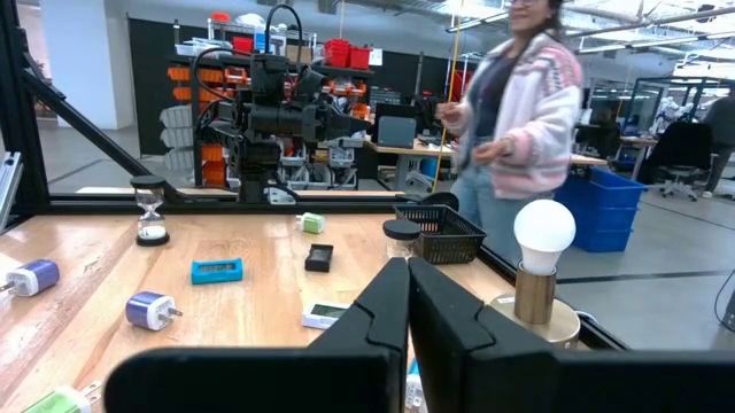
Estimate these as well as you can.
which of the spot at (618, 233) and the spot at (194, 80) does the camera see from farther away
The spot at (618, 233)

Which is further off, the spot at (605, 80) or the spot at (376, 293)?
The spot at (605, 80)

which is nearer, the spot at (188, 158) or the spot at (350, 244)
The spot at (350, 244)

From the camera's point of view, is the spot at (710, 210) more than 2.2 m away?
Yep

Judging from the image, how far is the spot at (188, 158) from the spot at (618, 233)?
3.37 m

